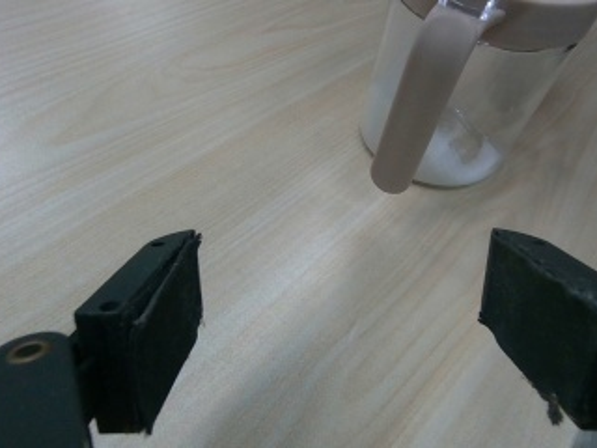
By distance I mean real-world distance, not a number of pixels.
**how far apart the point at <303, 183> and the point at <125, 251>
Reply in plain English.**
roughly 84 millimetres

**How far off is the point at <303, 183> from whoever took this picture? Reply in plain English.**
I'd estimate 198 millimetres.

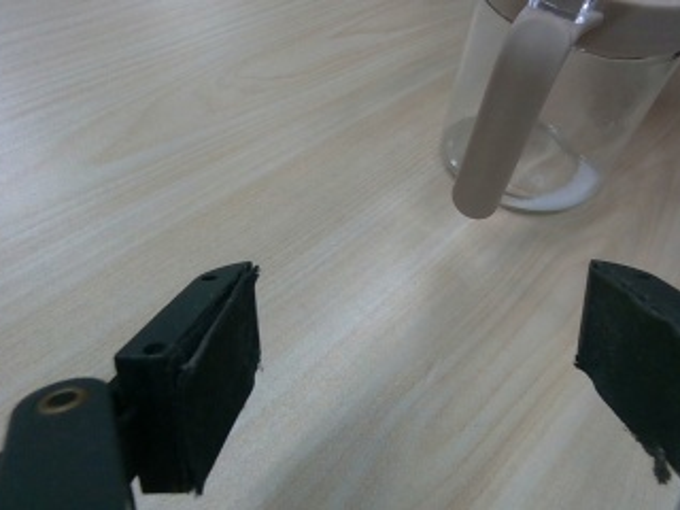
**how far apart the point at <166, 113> and the point at <472, 434>
Reply in plain English.**
roughly 198 millimetres

**How far off is the point at <247, 245> from whoever took this picture? Reply in plain English.**
I'd estimate 184 millimetres.

